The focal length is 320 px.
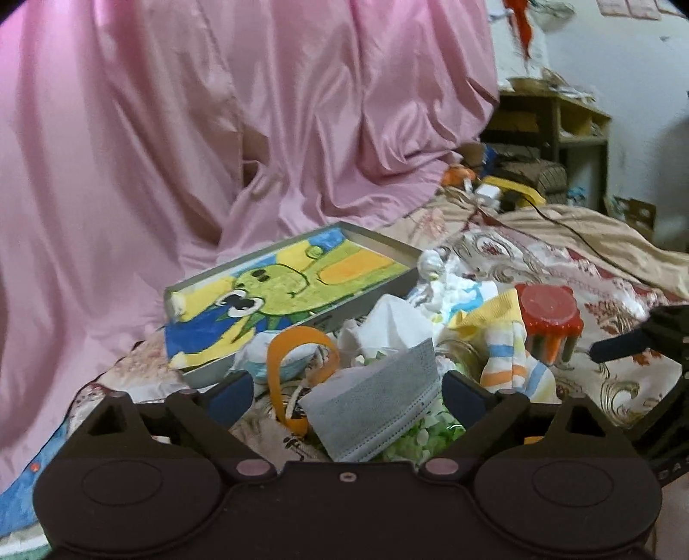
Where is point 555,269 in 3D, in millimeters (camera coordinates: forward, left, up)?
(444, -336, 46)

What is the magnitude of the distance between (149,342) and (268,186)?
370mm

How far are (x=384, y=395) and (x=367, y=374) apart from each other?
1.7 centimetres

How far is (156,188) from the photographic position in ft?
1.710

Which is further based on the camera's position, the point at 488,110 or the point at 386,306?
the point at 488,110

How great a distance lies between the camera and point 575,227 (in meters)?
0.503

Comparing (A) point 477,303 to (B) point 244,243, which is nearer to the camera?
(A) point 477,303

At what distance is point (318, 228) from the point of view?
595mm

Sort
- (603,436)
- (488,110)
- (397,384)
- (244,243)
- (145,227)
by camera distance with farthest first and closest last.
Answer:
1. (488,110)
2. (244,243)
3. (145,227)
4. (397,384)
5. (603,436)

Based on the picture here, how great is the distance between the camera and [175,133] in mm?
453

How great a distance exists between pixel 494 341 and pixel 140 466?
25.5cm

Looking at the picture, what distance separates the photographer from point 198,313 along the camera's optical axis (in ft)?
1.501

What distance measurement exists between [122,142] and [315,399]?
1.896 ft

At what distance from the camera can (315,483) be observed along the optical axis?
0.055m

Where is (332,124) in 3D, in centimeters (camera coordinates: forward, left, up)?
(64.2, 3.5, 38.4)

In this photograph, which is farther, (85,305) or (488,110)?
(488,110)

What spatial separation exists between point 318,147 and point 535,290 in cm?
53.4

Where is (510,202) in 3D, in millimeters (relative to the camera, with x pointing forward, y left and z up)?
(627, -357, 211)

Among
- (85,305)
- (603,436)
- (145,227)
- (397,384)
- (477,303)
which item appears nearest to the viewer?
(603,436)

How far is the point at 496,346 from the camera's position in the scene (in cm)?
24.2

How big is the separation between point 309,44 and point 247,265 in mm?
502

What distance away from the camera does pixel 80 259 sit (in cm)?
40.0

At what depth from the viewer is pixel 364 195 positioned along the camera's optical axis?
2.327ft
